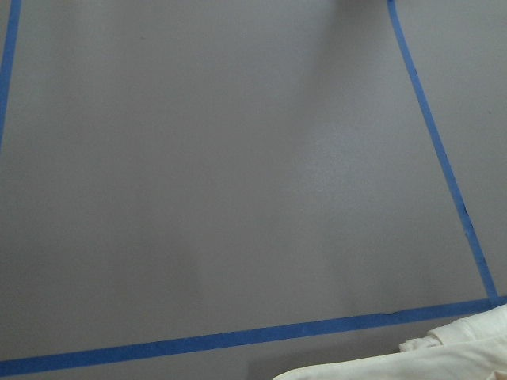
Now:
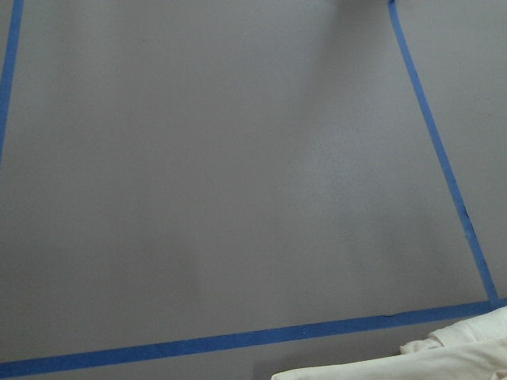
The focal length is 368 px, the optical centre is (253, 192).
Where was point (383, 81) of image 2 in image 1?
[383, 79]
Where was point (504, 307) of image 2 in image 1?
[503, 305]
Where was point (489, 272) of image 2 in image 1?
[488, 270]
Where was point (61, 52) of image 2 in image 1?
[59, 50]
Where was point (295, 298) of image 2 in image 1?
[294, 297]
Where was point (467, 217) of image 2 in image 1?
[467, 215]
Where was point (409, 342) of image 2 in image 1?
[409, 340]
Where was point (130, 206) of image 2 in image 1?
[129, 204]
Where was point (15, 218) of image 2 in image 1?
[13, 217]
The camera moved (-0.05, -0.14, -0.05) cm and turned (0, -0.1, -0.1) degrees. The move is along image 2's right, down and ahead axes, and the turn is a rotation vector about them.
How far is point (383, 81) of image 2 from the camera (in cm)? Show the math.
Same point in image 1: (383, 79)
Lens distortion: small
Corrected for the turn = (383, 79) rotated by (0, 0.1, 0.1) degrees = (384, 79)
Disparity in y = 79 − 81 = -2 px, too small to triangulate
Depth by eye ≈ 38.4 cm
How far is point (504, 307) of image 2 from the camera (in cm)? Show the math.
Same point in image 1: (503, 305)
Lens distortion: small
Corrected for the turn = (503, 305) rotated by (0, 0.1, 0.1) degrees = (504, 306)
Disparity in y = 306 − 307 = -1 px, too small to triangulate
Depth by eye ≈ 30.4 cm
